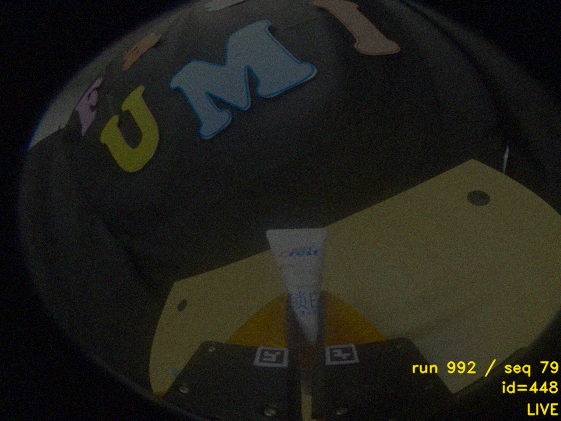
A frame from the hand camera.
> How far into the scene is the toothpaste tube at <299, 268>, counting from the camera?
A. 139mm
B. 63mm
A. 139mm
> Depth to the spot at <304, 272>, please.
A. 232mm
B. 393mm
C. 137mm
C. 137mm
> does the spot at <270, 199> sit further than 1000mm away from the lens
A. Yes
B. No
B. No
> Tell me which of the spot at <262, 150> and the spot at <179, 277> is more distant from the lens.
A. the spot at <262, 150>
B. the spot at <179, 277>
B. the spot at <179, 277>
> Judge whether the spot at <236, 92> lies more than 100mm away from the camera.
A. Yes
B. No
A. Yes
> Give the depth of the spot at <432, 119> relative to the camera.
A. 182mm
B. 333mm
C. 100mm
B. 333mm
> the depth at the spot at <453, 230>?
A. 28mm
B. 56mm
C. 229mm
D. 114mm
C. 229mm
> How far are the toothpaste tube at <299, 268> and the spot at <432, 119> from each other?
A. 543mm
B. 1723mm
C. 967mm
A. 543mm
